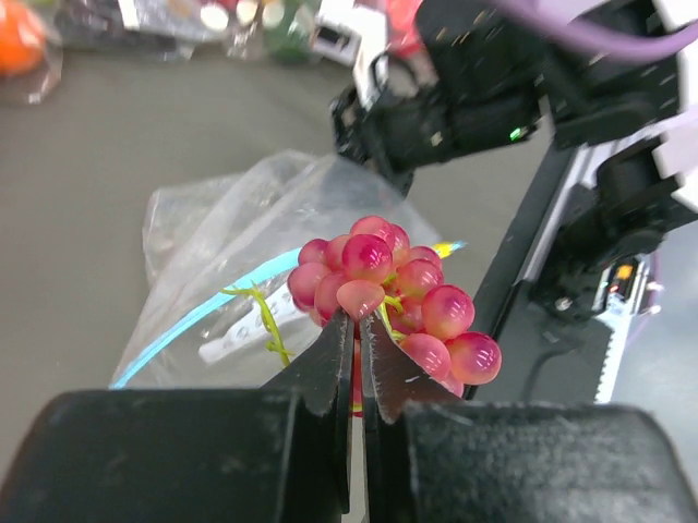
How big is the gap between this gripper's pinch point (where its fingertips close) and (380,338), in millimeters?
39

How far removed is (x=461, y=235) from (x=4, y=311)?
43.4 cm

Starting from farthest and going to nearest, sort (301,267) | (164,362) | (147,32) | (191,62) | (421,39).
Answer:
(191,62) → (147,32) → (164,362) → (421,39) → (301,267)

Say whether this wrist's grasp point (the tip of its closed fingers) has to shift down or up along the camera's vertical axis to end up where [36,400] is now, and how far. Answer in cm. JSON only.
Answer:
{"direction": "down", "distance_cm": 8.6}

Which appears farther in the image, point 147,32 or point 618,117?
point 147,32

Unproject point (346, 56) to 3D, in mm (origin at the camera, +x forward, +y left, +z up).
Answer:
(315, 6, 153)

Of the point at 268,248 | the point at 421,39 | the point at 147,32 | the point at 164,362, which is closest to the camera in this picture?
the point at 421,39

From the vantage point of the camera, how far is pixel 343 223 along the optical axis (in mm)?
414

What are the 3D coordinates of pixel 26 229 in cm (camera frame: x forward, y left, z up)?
(37.3, 29.0, 2.9)

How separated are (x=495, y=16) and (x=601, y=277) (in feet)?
1.183

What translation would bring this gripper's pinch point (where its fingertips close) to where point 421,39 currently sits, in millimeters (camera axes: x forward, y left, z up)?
(102, -39, 151)

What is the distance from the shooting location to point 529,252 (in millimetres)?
496

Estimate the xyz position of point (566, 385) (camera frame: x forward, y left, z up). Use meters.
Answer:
(0.423, -0.212, -0.123)

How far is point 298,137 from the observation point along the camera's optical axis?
0.486 m

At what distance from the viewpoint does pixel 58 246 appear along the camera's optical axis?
373 mm

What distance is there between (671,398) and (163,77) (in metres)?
0.655

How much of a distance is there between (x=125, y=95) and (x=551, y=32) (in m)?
0.422

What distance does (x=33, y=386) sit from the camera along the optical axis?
1.065ft

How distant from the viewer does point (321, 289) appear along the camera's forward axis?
5.81 inches

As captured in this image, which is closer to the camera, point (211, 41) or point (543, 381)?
point (543, 381)

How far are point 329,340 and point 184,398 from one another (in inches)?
2.98

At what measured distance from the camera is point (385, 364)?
0.093 m

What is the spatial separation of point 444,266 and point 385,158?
168 mm

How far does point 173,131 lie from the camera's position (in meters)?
0.451

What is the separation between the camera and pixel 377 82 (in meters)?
0.328

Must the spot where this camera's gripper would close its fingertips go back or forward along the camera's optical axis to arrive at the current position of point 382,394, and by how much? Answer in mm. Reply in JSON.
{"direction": "back", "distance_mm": 74}

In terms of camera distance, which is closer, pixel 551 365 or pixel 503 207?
pixel 551 365
